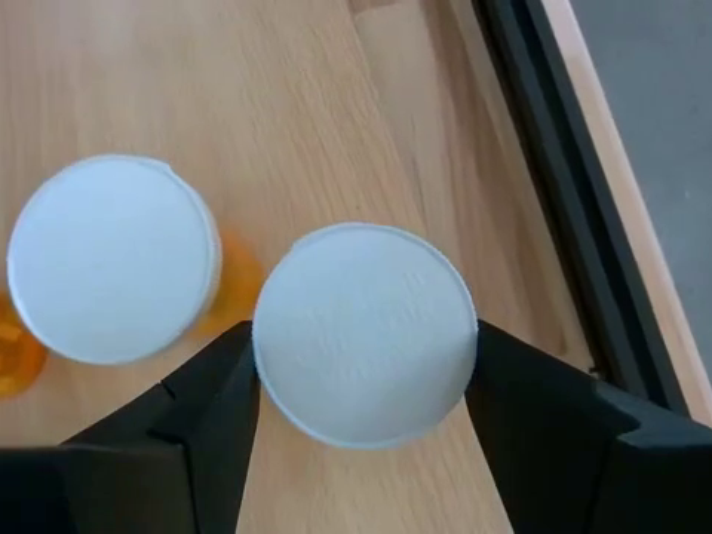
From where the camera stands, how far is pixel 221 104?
16.9 cm

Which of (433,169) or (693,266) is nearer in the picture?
(433,169)

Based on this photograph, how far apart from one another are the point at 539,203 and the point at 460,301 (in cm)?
13.7

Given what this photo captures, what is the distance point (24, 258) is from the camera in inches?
3.85

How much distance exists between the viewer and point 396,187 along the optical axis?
0.546 feet

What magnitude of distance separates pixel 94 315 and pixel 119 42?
0.406ft

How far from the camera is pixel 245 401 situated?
3.38 inches

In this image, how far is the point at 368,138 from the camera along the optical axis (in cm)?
16.8

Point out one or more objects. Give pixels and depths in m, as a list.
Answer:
- white-capped bottle (362, 353): 0.092 m

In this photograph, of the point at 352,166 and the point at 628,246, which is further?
the point at 628,246

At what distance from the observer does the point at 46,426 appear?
159 millimetres

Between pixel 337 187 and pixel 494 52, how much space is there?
0.352 ft

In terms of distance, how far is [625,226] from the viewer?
0.634ft

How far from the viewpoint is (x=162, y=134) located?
168mm

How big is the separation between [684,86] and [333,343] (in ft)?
4.205

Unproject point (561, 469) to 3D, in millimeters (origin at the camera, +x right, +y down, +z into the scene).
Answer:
(30, 29, 71)

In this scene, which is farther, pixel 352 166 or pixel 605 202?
pixel 605 202

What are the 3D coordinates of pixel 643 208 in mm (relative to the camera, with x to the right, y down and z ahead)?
(120, -25, 208)
